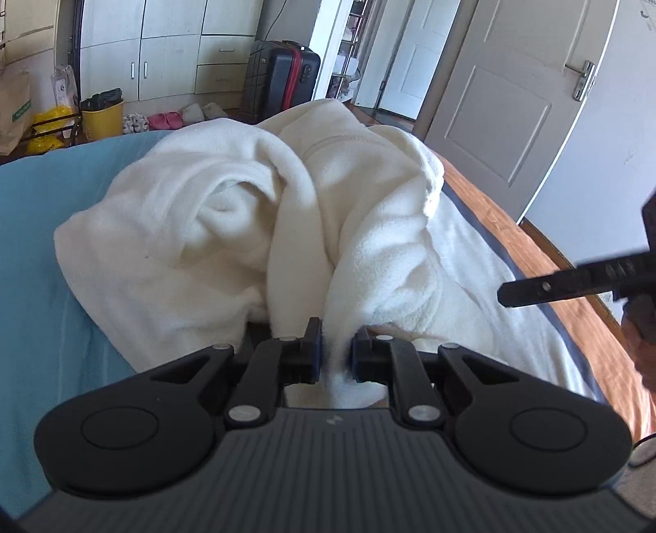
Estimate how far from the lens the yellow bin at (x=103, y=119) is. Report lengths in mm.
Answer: 977 millimeters.
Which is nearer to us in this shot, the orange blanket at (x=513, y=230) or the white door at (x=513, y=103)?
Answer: The orange blanket.
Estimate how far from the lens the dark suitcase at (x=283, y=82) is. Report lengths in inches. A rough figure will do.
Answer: 39 inches.
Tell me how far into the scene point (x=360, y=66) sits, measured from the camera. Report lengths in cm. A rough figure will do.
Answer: 222 centimeters.
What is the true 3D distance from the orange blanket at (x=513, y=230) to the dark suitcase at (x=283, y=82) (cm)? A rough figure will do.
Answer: 95 centimeters.
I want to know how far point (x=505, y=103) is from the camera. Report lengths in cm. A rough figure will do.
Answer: 121 centimeters.
